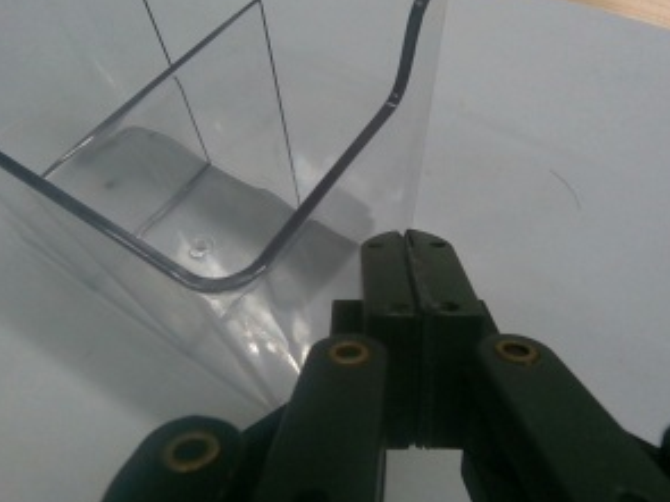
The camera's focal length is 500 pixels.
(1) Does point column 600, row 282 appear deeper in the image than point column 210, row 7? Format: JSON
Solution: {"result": false}
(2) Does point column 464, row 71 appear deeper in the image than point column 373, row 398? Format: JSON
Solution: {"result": true}
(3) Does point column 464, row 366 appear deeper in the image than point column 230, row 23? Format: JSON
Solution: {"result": false}
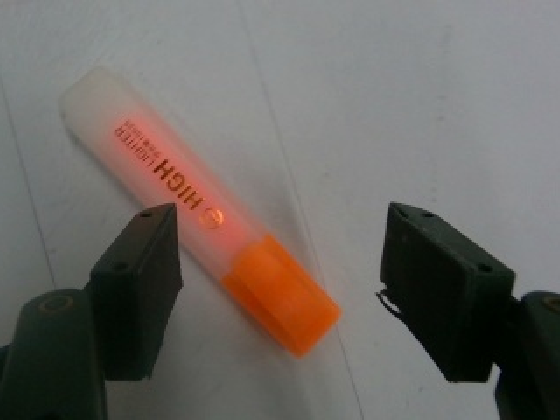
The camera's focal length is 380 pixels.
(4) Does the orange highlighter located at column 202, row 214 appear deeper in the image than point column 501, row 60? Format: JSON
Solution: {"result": false}
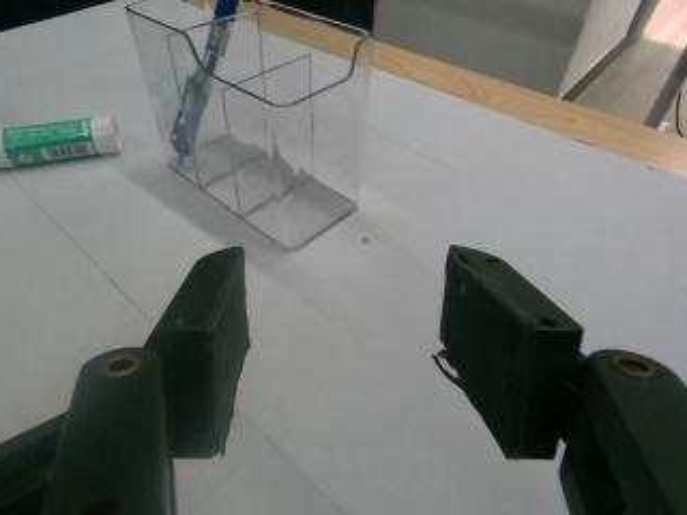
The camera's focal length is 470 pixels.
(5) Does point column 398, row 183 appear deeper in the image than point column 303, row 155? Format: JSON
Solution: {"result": true}
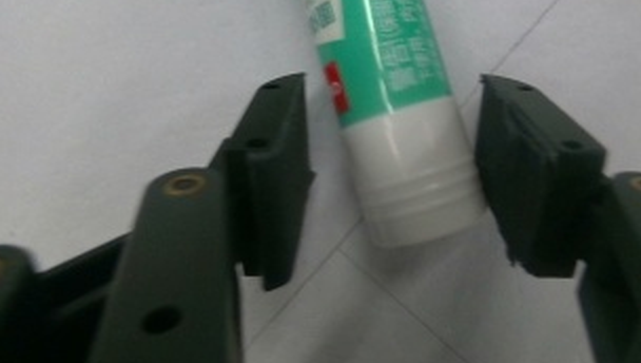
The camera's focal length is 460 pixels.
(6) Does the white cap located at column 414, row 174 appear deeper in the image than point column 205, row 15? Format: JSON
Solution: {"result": false}
